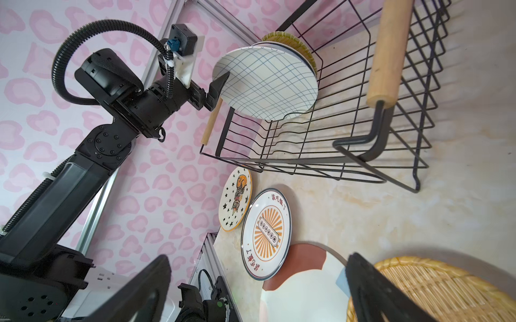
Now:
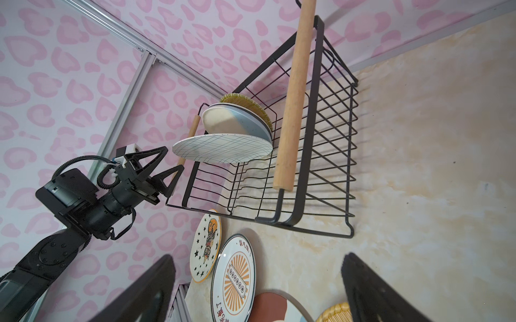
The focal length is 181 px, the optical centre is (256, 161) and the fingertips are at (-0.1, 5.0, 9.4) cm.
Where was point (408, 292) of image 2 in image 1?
[495, 253]
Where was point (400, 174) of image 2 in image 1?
[501, 119]
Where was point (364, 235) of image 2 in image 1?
[434, 191]
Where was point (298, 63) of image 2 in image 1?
out of view
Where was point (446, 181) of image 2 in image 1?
out of view
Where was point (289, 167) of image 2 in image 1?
[396, 72]
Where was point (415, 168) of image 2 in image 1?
out of view
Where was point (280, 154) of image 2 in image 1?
[383, 56]
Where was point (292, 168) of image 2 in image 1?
[398, 75]
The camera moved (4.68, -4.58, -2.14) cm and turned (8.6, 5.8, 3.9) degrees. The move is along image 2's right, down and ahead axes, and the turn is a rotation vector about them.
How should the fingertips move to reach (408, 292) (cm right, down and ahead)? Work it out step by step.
In image 1: (495, 253)
Lens distortion: small
Corrected for the turn = (495, 253) rotated by (-8.6, -5.8, -3.9) degrees = (472, 260)
Disparity in x = 472 - 408 = 64 px
Pixels from centre = 472 - 256 = 216 px
Depth = (focal length · move right - pixels from centre · move ahead) / disparity = (181 · 4.68 - 216 · (-2.14)) / 64 = (847.08 - (-462.24)) / 64 = 1309.32 / 64 = 20.5 cm
Right of the camera ≈ 17.3 cm
Down from the camera ≈ 13.9 cm
From the fingertips = (right, down, depth) - fingertips = (17.3, 13.9, 20.5) - (-0.1, 5.0, 9.4) = (17.4, 8.9, 11.1) cm
Would closing now pinch that exact spot? no
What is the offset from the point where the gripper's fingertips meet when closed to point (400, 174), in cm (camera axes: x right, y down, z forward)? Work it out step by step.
In image 1: (501, 119)
Lens distortion: small
Corrected for the turn = (501, 119) rotated by (-8.6, -5.8, -3.9) degrees = (448, 136)
Disparity in x = 448 - 400 = 48 px
Pixels from centre = 448 - 256 = 192 px
Depth = (focal length · move right - pixels from centre · move ahead) / disparity = (181 · 4.68 - 192 · (-2.14)) / 48 = (847.08 - (-410.88)) / 48 = 1257.96 / 48 = 26.2 cm
Right of the camera ≈ 20.8 cm
Down from the camera ≈ 1.7 cm
From the fingertips = (right, down, depth) - fingertips = (20.8, 1.7, 26.2) - (-0.1, 5.0, 9.4) = (20.9, -3.3, 16.8) cm
Would closing now pinch that exact spot? no
